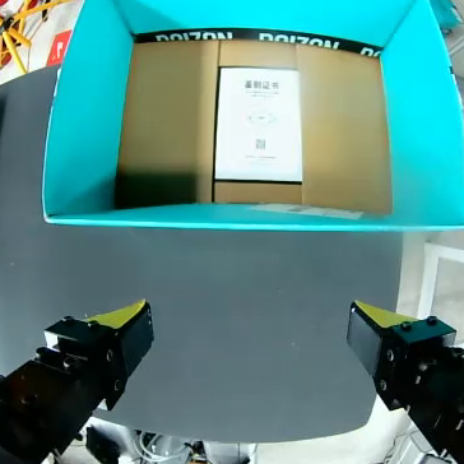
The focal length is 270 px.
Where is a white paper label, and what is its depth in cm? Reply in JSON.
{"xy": [258, 102], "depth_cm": 34.7}
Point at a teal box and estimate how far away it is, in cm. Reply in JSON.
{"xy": [167, 0], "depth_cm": 25.2}
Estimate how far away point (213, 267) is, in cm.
35.0
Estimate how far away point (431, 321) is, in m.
0.079
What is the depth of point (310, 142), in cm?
34.8
